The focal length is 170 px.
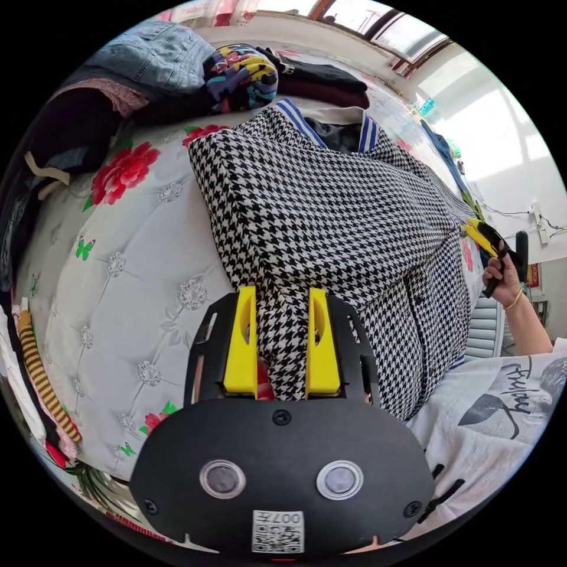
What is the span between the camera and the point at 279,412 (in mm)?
48

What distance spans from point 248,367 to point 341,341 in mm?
48

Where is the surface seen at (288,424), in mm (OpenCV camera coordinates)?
(0, 45, 44)

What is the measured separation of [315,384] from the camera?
0.063 m

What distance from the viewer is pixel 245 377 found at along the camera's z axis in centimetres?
6.4

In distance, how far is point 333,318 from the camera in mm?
94

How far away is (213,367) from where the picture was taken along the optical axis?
66mm

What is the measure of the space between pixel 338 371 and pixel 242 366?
43 mm

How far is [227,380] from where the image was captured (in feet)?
0.204

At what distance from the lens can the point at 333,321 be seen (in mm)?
92

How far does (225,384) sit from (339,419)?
0.155ft

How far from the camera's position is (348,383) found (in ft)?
0.206

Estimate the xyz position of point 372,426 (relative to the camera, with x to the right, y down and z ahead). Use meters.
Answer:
(0.030, 0.048, 0.041)

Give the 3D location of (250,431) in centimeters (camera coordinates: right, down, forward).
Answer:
(-1.2, 4.6, 4.1)

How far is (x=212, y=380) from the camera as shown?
61 mm
